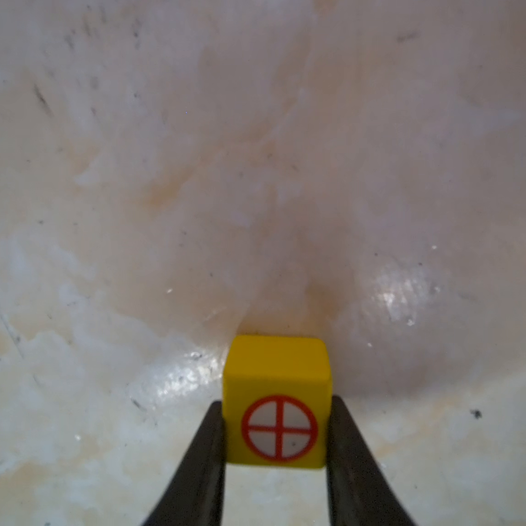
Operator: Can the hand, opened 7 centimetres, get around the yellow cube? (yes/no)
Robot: Yes.
